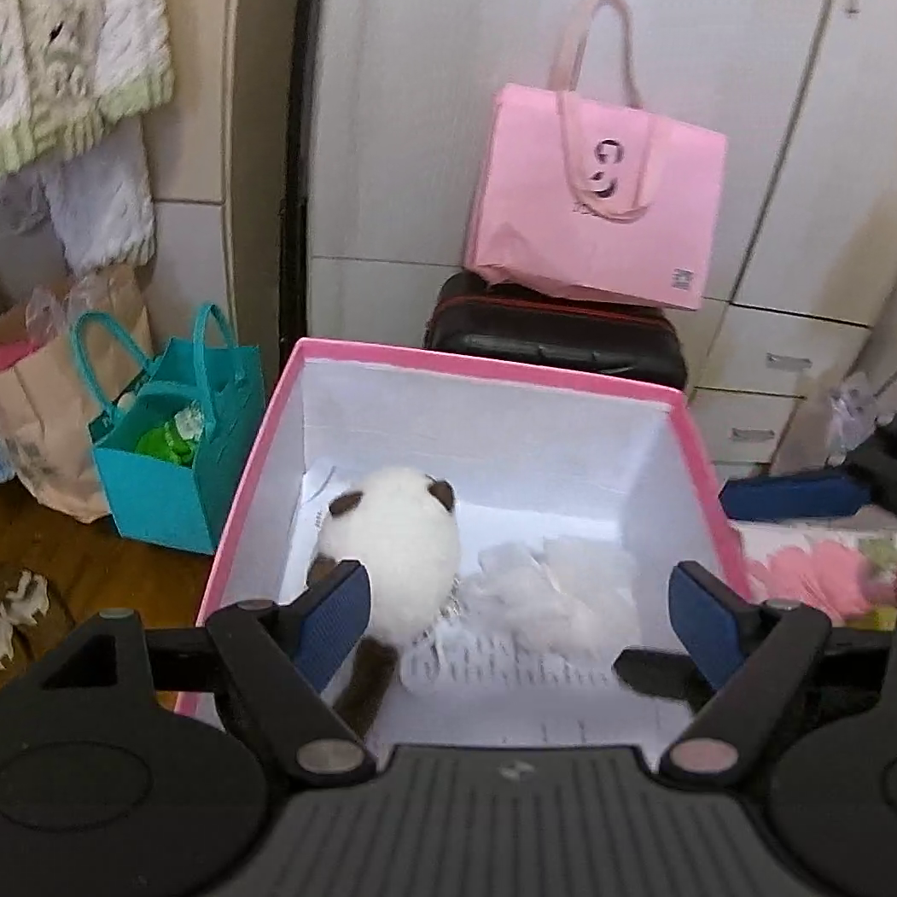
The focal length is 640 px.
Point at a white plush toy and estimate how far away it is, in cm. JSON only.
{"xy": [393, 522], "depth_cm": 27.0}
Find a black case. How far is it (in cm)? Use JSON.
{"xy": [493, 322], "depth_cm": 80.3}
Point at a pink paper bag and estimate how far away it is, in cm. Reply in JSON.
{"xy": [597, 202], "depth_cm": 76.9}
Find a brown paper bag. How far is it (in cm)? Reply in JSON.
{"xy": [37, 403], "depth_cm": 71.5}
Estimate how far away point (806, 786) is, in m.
0.05
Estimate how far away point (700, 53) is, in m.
0.75
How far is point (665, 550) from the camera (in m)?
0.31
